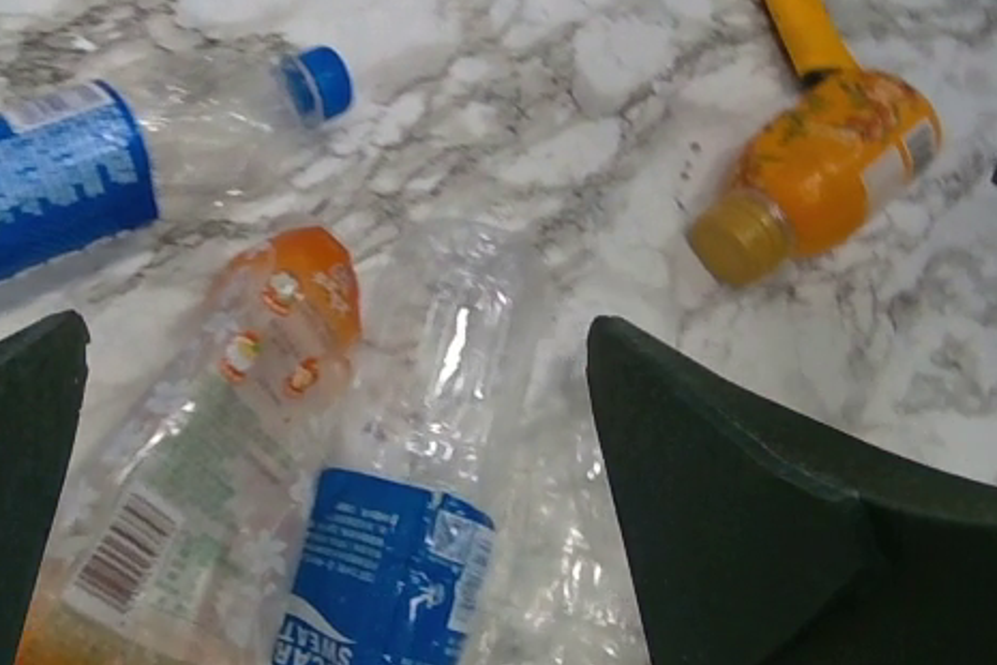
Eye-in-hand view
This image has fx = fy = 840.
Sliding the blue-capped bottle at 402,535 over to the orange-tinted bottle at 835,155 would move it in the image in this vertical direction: up.
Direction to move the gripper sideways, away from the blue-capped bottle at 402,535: left.
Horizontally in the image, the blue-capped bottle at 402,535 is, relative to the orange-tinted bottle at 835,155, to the left.
